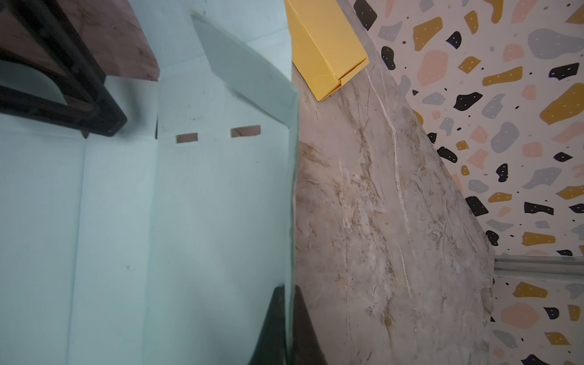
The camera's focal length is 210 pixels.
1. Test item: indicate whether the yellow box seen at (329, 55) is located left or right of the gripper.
Right.
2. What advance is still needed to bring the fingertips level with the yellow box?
Approx. 24.0 cm.
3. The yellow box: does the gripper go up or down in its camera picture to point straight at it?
Up.
